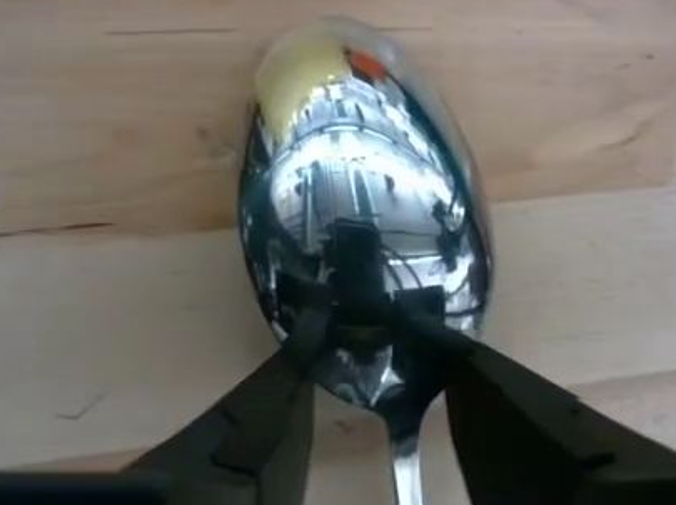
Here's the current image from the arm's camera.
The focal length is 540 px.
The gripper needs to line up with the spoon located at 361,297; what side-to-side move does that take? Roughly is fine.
5 millimetres to the left
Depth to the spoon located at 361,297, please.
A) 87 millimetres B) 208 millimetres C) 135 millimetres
A) 87 millimetres
